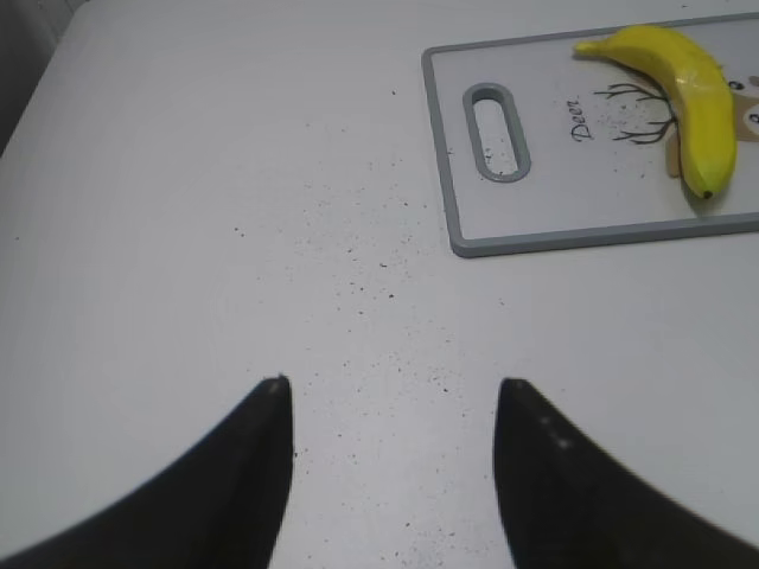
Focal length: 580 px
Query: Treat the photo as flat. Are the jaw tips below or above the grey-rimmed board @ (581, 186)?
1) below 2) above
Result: 1)
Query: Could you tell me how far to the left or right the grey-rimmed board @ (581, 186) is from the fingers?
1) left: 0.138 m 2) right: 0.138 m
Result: 2)
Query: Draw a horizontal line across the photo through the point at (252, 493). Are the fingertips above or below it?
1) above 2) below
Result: 1)
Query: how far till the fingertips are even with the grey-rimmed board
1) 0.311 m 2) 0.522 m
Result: 1)
